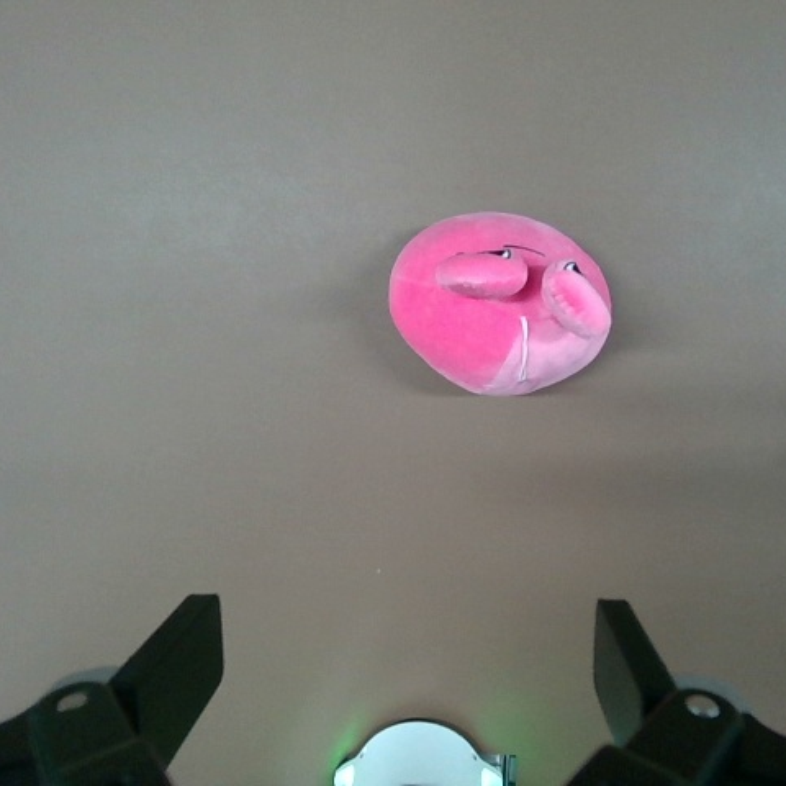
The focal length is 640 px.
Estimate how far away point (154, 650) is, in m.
0.12
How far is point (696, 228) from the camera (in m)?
0.58
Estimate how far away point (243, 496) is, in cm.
63.6
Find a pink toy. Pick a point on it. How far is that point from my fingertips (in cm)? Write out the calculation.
Where the fingertips would meet: pixel (408, 639), depth ≈ 16.4 cm
Pink toy: pixel (500, 302), depth ≈ 45.0 cm
Ahead = object depth - fingertip depth = 45.0 - 16.4 = 28.6 cm
Right of the fingertips ≈ 4.7 cm
Down from the fingertips ≈ -13.1 cm
Distance = sqrt(ahead^2 + right^2 + down^2) = sqrt(28.6^2 + 4.7^2 + (-13.1)^2) = 31.8 cm
